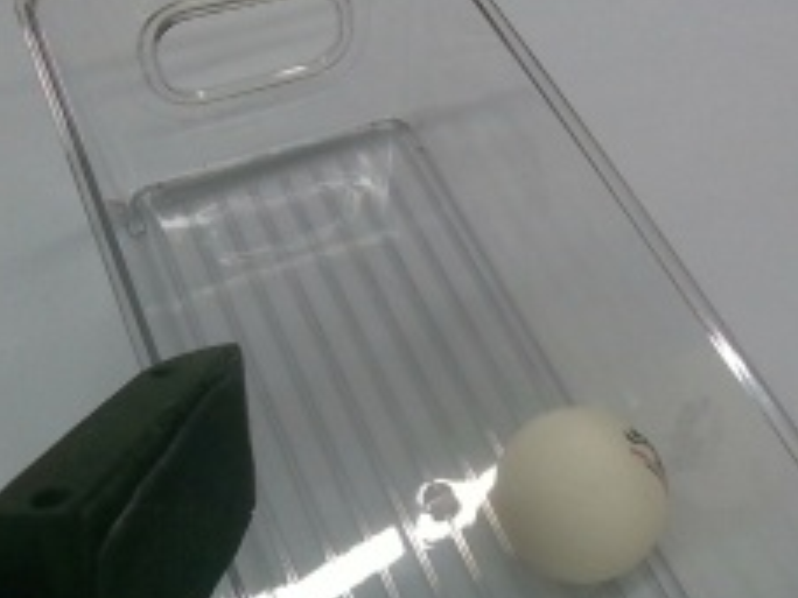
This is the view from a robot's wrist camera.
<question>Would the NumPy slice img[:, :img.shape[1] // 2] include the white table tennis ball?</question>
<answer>no</answer>
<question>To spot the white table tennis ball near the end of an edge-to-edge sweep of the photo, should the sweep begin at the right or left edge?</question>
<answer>left</answer>
